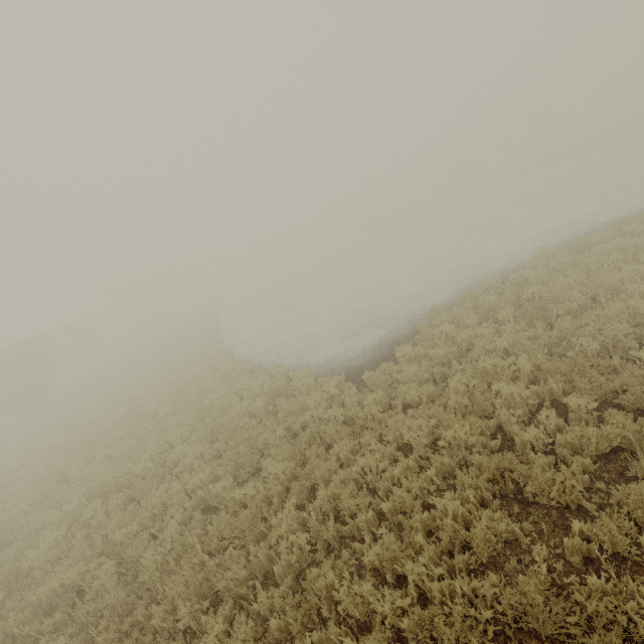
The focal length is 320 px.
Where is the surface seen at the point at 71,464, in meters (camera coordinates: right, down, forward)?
(-9.25, 5.27, 11.91)

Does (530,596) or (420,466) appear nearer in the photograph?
(530,596)

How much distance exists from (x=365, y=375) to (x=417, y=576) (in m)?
5.24

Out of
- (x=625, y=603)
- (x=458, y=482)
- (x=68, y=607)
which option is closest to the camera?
(x=625, y=603)

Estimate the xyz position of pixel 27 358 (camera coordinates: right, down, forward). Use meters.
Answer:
(-22.64, 2.82, 24.77)

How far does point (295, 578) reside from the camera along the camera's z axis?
4770 mm

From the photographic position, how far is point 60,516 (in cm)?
829

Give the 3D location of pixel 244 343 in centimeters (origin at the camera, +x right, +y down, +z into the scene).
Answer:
(-476, 132, 1967)

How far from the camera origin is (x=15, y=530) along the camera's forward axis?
29.8 feet

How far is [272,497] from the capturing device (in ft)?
21.2

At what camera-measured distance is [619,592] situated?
10.6ft

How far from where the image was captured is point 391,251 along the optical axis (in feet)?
101

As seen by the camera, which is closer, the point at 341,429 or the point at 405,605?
the point at 405,605

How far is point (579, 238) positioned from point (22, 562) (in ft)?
63.0

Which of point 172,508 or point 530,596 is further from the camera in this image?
point 172,508

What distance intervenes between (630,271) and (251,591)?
10659 millimetres

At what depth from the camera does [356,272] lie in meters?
28.0

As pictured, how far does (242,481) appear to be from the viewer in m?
7.53

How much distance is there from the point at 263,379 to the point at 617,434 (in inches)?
383

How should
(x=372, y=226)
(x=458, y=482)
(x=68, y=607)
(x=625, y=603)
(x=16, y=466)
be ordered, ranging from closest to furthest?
(x=625, y=603) → (x=458, y=482) → (x=68, y=607) → (x=16, y=466) → (x=372, y=226)
